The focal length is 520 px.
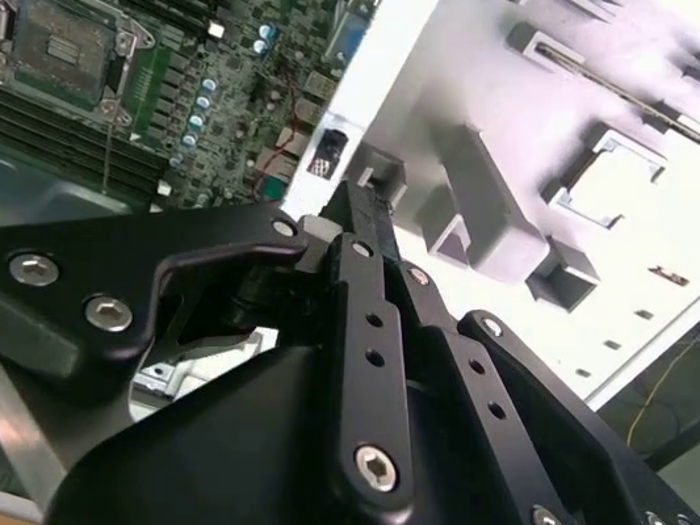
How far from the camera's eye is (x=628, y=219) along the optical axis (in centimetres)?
39.8

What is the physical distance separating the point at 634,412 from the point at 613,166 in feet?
5.451

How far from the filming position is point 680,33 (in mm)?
323

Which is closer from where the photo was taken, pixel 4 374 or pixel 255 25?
pixel 4 374

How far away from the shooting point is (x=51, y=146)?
0.343m

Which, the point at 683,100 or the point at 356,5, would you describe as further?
the point at 683,100

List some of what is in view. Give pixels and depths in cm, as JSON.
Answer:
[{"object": "metal-framed socket", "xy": [61, 45], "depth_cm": 30.6}, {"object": "green motherboard", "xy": [276, 4], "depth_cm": 29.8}, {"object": "pale case wall", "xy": [409, 32], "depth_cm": 16.8}, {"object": "grey plastic tray", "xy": [585, 97], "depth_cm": 34.6}]

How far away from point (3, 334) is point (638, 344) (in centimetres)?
51.8

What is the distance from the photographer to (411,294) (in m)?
0.117

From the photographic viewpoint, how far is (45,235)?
7.6 cm

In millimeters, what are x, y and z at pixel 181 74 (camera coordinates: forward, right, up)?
(318, -107, 119)

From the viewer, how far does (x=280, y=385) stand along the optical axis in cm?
8.0

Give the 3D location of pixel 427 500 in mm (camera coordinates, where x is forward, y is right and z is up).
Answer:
(72, 10, -32)

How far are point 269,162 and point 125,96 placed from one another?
10.6cm

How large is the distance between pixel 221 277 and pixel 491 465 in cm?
5.8

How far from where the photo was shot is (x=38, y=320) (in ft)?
0.208

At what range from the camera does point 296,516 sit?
0.062 meters

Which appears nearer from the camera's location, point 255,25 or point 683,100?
point 255,25
